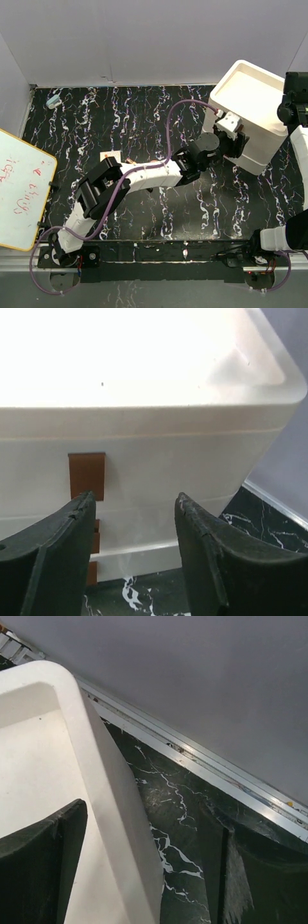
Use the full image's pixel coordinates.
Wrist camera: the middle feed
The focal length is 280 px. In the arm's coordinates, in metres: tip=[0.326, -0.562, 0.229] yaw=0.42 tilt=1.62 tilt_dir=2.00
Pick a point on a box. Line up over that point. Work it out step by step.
Box: pixel (0, 455)
Spot straight below the gripper: (104, 608)
Gap right in the picture ≈ -0.072 m
Gap up in the picture ≈ 0.013 m
Picture right, in the arm's axes = (cos(yaw), sin(yaw)) = (cos(0.42), sin(0.42)) = (0.913, 0.408)
Picture up, in the arm's axes = (-sin(yaw), cos(yaw)) = (-0.408, 0.913)
Move = gap right × picture right + gap up × picture up = -0.072 × (0.913, 0.408) + 0.013 × (-0.408, 0.913) = (-0.071, -0.018) m
Target = tip + move = (0.326, -0.562) + (-0.071, -0.018) = (0.255, -0.580) m
Distance to move = √((-0.071)² + (-0.018)²) = 0.073 m
Lined up before the move (within 0.02 m)? 0.073 ≥ 0.02, so no
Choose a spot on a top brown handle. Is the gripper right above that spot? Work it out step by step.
Top brown handle: pixel (86, 474)
Spot straight below the gripper: (104, 608)
Gap right in the picture ≈ -0.028 m
Gap up in the picture ≈ 0.019 m
Picture right, in the arm's axes = (cos(yaw), sin(yaw)) = (cos(0.42), sin(0.42)) = (0.913, 0.408)
Picture up, in the arm's axes = (-sin(yaw), cos(yaw)) = (-0.408, 0.913)
Move = gap right × picture right + gap up × picture up = -0.028 × (0.913, 0.408) + 0.019 × (-0.408, 0.913) = (-0.033, 0.006) m
Target = tip + move = (0.326, -0.562) + (-0.033, 0.006) = (0.293, -0.556) m
Distance to move = √((-0.033)² + 0.006²) = 0.034 m
Lined up (within 0.02 m)? 0.034 ≥ 0.02, so no
